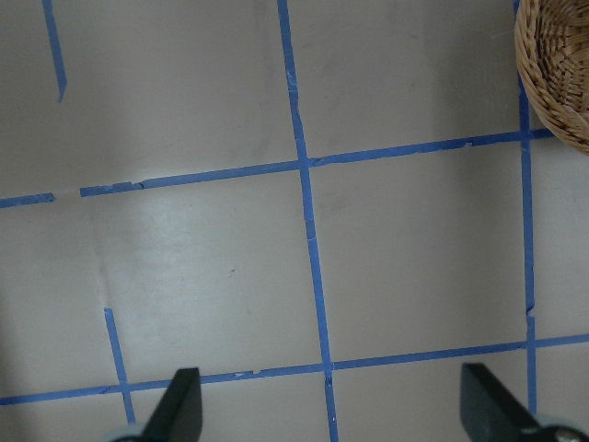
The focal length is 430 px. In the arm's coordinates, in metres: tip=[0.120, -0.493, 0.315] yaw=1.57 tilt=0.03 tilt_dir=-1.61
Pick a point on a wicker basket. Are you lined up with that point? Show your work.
Wicker basket: pixel (550, 27)
Spot straight below the gripper: (315, 241)
Offset right in the picture: about 0.237 m
Offset up in the picture: about 0.215 m
Picture right, in the arm's axes = (cos(yaw), sin(yaw)) = (cos(1.57), sin(1.57)) = (0.001, 1.000)
Picture up, in the arm's axes = (-sin(yaw), cos(yaw)) = (-1.000, 0.001)
Move = offset right * picture right + offset up * picture up = 0.237 * (0.001, 1.000) + 0.215 * (-1.000, 0.001) = (-0.215, 0.237) m
New position = tip + move = (0.120, -0.493) + (-0.215, 0.237) = (-0.095, -0.256) m
Length of the move = sqrt((-0.215)^2 + 0.237^2) = 0.320 m
Lined up (within 0.02 m)? 0.320 >= 0.02, so no
